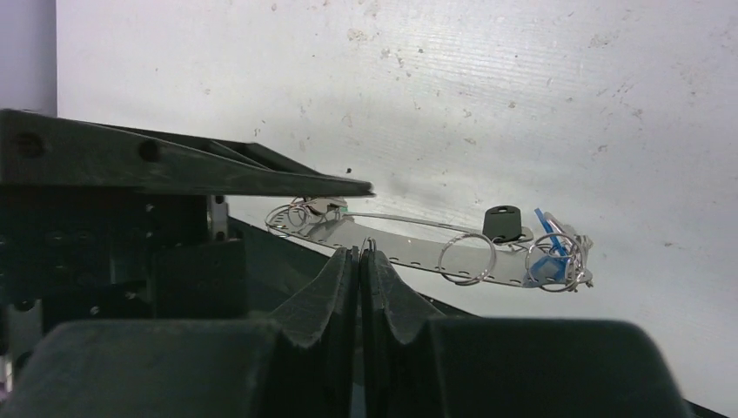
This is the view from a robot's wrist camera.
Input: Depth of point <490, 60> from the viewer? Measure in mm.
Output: 317 millimetres
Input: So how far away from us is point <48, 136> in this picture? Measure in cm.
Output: 11.6 centimetres
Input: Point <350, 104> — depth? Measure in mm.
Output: 373 millimetres
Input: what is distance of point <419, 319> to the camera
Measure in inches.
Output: 3.1 inches
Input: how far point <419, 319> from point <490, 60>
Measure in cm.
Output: 29.6 centimetres
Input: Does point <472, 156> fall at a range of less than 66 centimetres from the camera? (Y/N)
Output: Y
